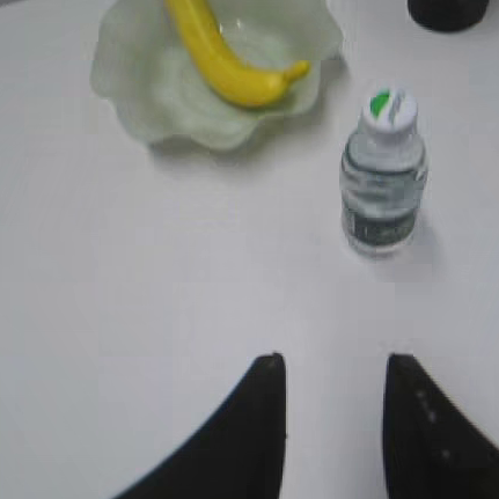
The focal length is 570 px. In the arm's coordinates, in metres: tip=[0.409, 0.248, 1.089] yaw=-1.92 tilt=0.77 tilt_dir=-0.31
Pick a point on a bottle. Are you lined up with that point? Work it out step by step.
Bottle: pixel (382, 190)
Where the gripper would land if lowered straight down: (343, 456)
Offset right in the picture ≈ 0.028 m
Offset up in the picture ≈ 0.152 m
Picture right, in the arm's axes = (cos(yaw), sin(yaw)) = (cos(-1.92), sin(-1.92)) = (-0.342, -0.940)
Picture up, in the arm's axes = (-sin(yaw), cos(yaw)) = (0.940, -0.342)
Move = offset right × picture right + offset up × picture up = 0.028 × (-0.342, -0.940) + 0.152 × (0.940, -0.342) = (0.133, -0.078) m
Goal = tip + move = (0.409, 0.248) + (0.133, -0.078) = (0.542, 0.170) m
Length of the move = √(0.133² + (-0.078)²) = 0.154 m
Lined up (within 0.02 m)? 0.154 ≥ 0.02, so no
